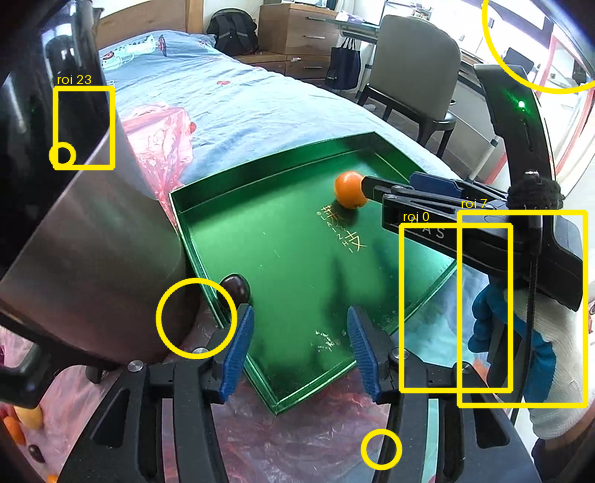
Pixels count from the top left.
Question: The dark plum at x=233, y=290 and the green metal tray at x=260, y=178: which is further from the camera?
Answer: the green metal tray

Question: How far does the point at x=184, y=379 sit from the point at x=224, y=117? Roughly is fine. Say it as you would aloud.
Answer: forty-one centimetres

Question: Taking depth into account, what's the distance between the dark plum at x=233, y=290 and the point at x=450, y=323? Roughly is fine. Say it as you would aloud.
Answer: twenty-one centimetres

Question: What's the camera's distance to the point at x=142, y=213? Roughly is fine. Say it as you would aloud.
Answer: ten centimetres

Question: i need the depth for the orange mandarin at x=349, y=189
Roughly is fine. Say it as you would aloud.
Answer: twenty-three centimetres

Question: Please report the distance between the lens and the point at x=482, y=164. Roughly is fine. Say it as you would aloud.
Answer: ninety-nine centimetres

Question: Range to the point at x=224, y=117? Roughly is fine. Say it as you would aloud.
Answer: thirty-four centimetres

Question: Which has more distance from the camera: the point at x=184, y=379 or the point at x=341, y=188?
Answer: the point at x=341, y=188

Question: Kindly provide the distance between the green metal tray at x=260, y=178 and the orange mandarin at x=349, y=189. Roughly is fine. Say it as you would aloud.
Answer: ten centimetres

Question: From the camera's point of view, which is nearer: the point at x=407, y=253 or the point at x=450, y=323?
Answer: the point at x=450, y=323

